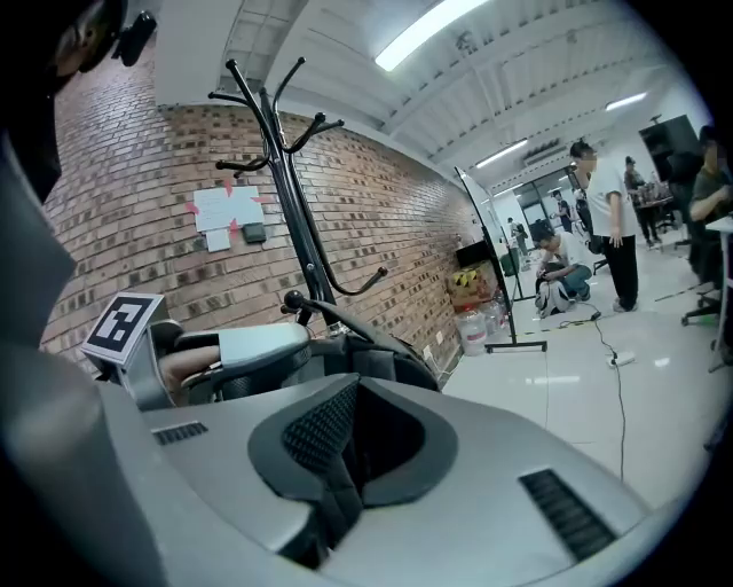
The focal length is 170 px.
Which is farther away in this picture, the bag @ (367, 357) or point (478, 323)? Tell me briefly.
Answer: Point (478, 323), it's more distant.
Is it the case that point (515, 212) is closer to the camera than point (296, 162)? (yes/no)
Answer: no
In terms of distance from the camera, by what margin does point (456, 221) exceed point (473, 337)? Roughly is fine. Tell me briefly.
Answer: Point (456, 221) is farther by 3 feet.
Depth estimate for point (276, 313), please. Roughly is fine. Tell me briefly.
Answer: Point (276, 313) sits about 2 feet away.
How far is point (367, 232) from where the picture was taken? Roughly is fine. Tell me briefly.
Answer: 3 feet, roughly.
